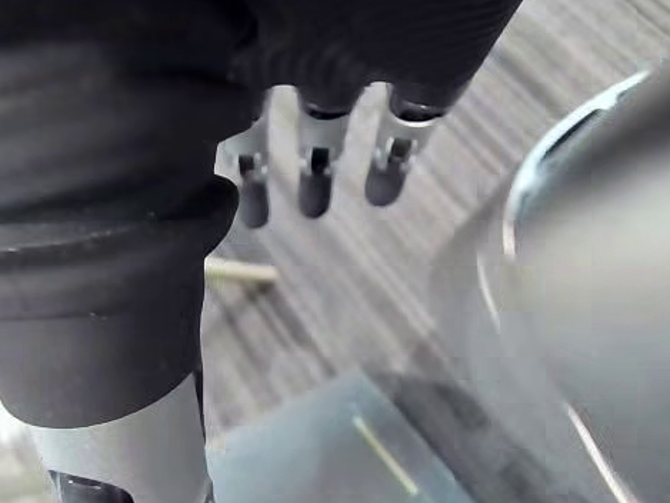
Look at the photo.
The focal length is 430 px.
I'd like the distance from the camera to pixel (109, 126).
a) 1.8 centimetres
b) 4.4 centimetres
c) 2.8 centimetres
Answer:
b
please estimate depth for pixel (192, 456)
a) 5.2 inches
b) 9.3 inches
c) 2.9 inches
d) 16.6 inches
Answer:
c
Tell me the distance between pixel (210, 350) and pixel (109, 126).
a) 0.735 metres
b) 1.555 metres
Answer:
a
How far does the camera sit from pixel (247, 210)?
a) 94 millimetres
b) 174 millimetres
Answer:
b
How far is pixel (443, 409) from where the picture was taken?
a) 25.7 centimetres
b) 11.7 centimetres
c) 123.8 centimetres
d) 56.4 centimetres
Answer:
d
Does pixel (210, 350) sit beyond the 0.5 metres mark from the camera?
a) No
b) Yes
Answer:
b
